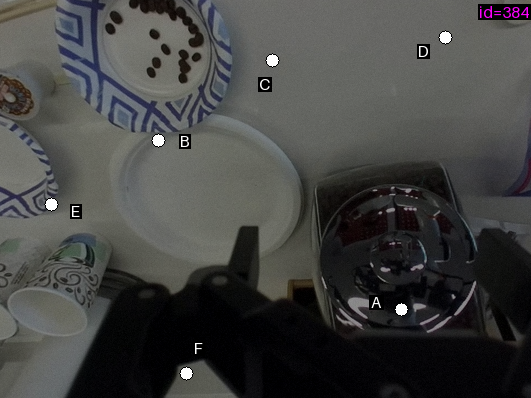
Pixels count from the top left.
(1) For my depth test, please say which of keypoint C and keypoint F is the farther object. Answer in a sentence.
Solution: Between keypoint C and keypoint F, the object deeper in the scene is keypoint F.
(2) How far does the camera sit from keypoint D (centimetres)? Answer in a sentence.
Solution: In camera coordinates, keypoint D has a depth of 36.7cm.
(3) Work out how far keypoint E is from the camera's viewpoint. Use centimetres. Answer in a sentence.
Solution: In this image, the depth of keypoint E is roughly 53.2cm.
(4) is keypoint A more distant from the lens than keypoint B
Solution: No
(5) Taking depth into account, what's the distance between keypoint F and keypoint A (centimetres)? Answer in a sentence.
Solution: The real-world distance between keypoint F and keypoint A is approximately 42.9cm.
